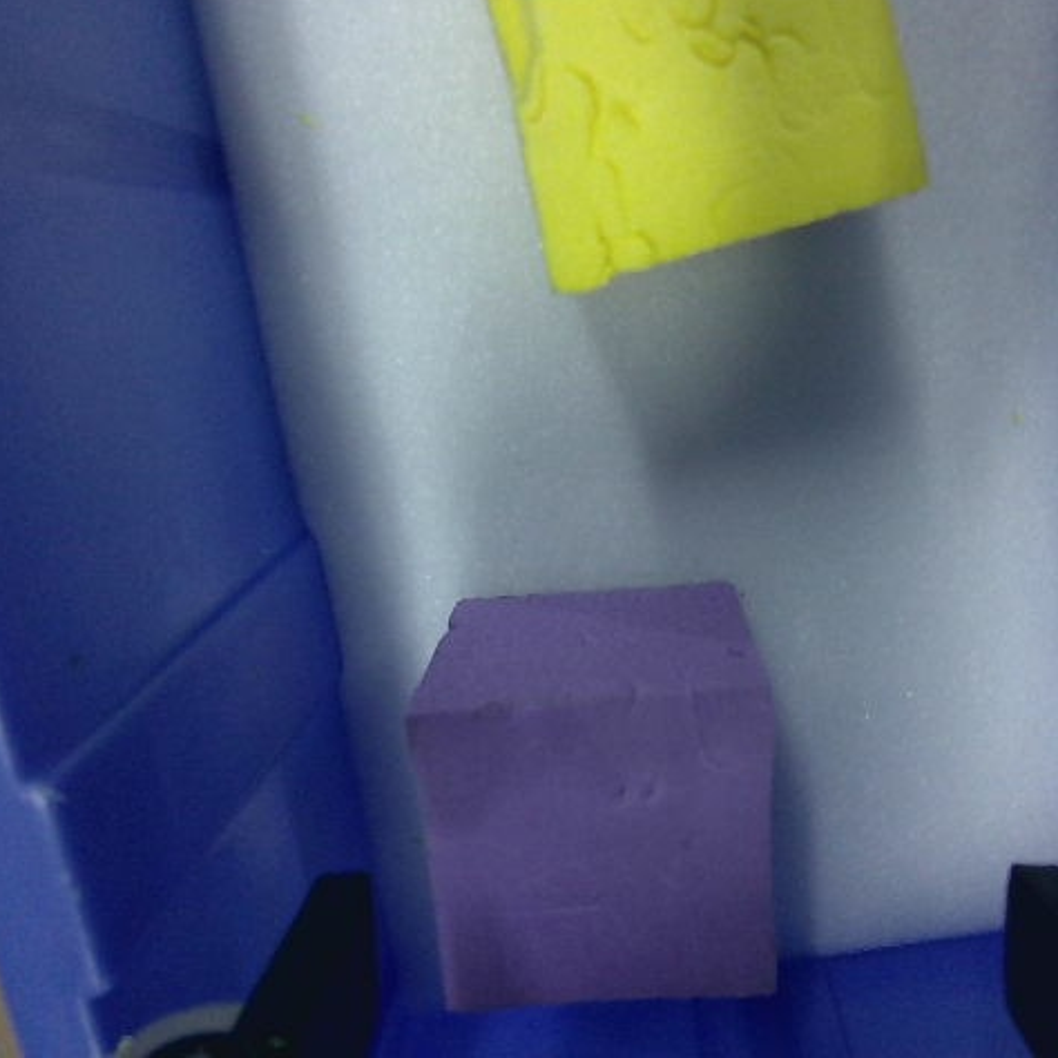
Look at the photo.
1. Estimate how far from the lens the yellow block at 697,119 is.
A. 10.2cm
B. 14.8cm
B. 14.8cm
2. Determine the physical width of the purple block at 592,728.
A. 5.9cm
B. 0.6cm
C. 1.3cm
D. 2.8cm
A. 5.9cm
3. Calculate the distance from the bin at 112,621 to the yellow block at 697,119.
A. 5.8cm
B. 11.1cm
B. 11.1cm
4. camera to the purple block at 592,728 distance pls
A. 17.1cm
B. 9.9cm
A. 17.1cm
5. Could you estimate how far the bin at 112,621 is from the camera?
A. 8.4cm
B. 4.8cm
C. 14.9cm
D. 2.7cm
C. 14.9cm
